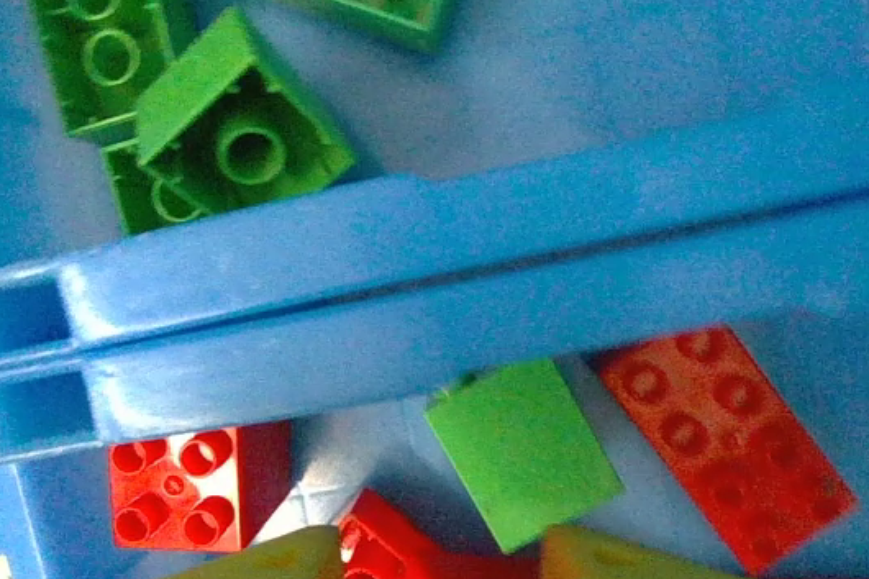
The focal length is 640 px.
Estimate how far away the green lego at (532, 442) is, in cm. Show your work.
Real span ≈ 3.0 cm
Endpoints: (464, 481), (581, 416)
Apparent span = √((581 − 464)² + (481 − 416)²) = 134 px
Depth = focal length × real span ÷ apparent span = 640 × 3.0 ÷ 134 = 14.3 cm
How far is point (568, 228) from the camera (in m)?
0.064
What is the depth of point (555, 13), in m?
0.170
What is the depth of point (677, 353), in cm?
15.1
